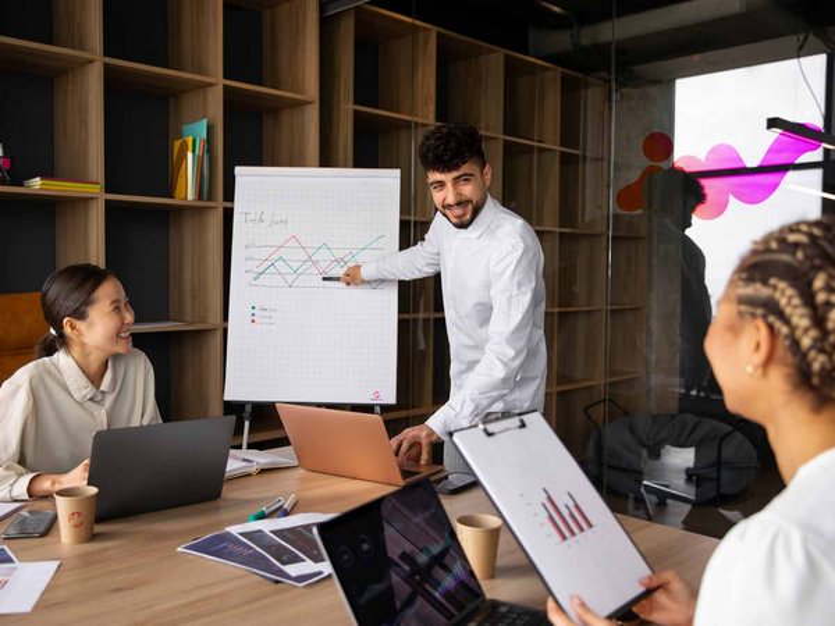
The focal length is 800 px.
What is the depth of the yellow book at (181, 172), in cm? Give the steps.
Opposite edges: (181, 137), (179, 199)
True size ≈ 26.3 cm
Apparent size = sqrt((181 - 179)^2 + (199 - 137)^2) = 62 px
Depth = focal length * true size / apparent size = 800 * 26.3 / 62 = 339.4 cm
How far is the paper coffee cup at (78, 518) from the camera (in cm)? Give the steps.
Opposite edges: (75, 486), (75, 544)
True size ≈ 10.6 cm
Apparent size = 544 - 486 = 58 px
Depth = focal length * true size / apparent size = 800 * 10.6 / 58 = 146.2 cm
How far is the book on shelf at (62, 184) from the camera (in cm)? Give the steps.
Opposite edges: (23, 182), (101, 187)
True size ≈ 28.7 cm
Apparent size = sqrt((101 - 23)^2 + (187 - 182)^2) = 78 px
Depth = focal length * true size / apparent size = 800 * 28.7 / 78 = 294.4 cm
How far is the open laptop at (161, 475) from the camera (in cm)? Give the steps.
Opposite edges: (88, 476), (228, 459)
True size ≈ 28.9 cm
Apparent size = sqrt((228 - 88)^2 + (476 - 459)^2) = 141 px
Depth = focal length * true size / apparent size = 800 * 28.9 / 141 = 164.0 cm
